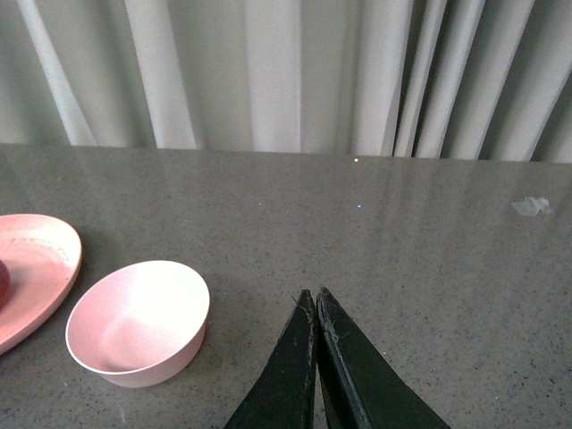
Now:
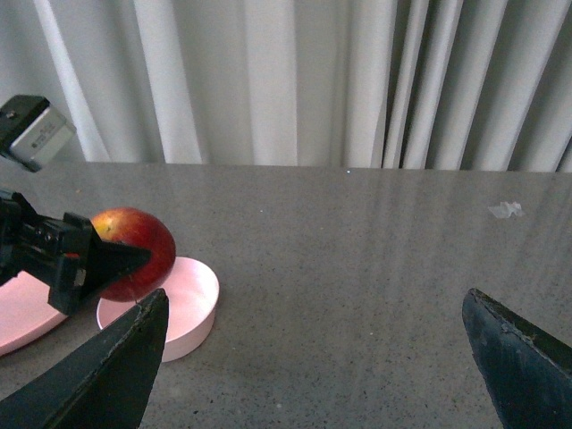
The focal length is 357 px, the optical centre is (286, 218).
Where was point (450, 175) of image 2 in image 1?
[467, 165]
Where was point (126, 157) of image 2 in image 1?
[113, 141]
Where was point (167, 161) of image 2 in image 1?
[158, 146]
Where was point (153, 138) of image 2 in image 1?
[143, 120]
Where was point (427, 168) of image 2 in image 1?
[443, 157]
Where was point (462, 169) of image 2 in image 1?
[481, 158]
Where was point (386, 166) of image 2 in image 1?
[398, 155]
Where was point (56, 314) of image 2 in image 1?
[22, 326]
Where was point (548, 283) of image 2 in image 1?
out of view
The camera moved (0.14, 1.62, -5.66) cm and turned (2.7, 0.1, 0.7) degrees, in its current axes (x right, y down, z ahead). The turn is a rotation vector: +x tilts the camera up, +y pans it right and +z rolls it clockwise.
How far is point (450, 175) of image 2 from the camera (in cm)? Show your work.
Match in image 1: (467, 165)
Lens distortion: small
With the camera's turn undone = (467, 165) rotated by (-2.7, -0.1, -0.7) degrees = (465, 180)
Shift in x = 465 - 450 = 15 px
Pixels from centre = 465 - 286 = 179 px
Depth = (focal length × move right - pixels from centre × move ahead) / shift = (357 × 0.14 - 179 × (-5.66)) / 15 = (49.98 - (-1013.14)) / 15 = 1063.12 / 15 = 70.9 cm
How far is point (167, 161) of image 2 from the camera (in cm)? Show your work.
Match in image 1: (158, 146)
Lens distortion: small
With the camera's turn undone = (158, 146) rotated by (-2.7, -0.1, -0.7) degrees = (158, 165)
Shift in x = 158 - 167 = -9 px, too small to triangulate
Depth by eye ≈ 76.2 cm
